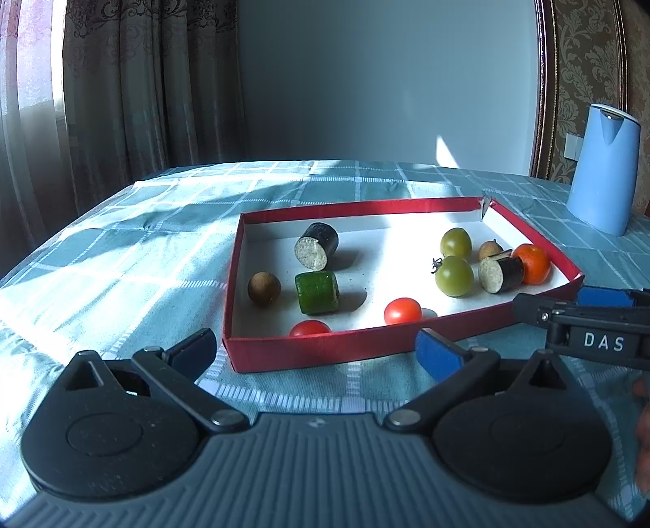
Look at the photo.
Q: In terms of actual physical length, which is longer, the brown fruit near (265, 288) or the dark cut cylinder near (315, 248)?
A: The dark cut cylinder.
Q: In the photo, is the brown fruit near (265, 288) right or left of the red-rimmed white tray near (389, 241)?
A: Left.
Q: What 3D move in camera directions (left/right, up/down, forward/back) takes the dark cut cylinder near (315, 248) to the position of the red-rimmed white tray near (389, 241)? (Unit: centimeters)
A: Right by 8.2 cm / up by 1.0 cm / forward by 6.0 cm.
